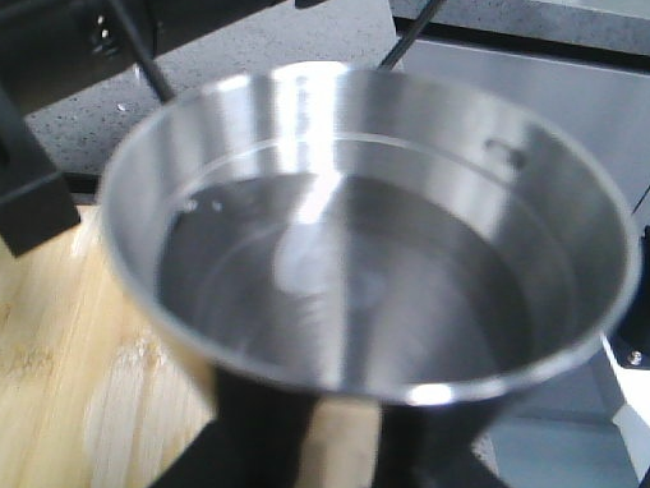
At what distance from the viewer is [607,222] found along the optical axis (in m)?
0.08

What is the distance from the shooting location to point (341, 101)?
0.331 ft

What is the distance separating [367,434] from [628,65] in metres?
0.78

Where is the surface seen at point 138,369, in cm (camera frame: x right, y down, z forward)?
(-6.7, 4.5, 22.8)

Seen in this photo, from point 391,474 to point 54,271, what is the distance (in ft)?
0.72

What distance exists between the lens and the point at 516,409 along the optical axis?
2.48 inches

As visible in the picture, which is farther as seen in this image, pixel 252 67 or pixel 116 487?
pixel 252 67

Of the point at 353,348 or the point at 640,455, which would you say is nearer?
the point at 353,348

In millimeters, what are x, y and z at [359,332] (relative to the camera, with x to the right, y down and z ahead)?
(6, 16, 115)

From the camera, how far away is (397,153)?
0.11 metres

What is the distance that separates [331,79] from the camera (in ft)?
0.32

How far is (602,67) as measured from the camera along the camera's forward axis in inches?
28.38

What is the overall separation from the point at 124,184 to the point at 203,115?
0.02 meters

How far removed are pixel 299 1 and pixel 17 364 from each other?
17.0 cm

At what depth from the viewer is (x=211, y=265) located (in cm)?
10.2

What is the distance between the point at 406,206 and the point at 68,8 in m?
0.13

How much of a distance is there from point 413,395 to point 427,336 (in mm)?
61

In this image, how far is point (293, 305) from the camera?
0.375 feet

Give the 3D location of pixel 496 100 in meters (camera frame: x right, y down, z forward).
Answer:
(0.026, -0.021, 0.093)

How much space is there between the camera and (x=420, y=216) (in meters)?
0.11

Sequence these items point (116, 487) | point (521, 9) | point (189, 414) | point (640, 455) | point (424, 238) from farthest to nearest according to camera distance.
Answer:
point (521, 9)
point (640, 455)
point (189, 414)
point (116, 487)
point (424, 238)

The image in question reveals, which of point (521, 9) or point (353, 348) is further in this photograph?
point (521, 9)

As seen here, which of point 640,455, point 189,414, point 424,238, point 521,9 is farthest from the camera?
point 521,9
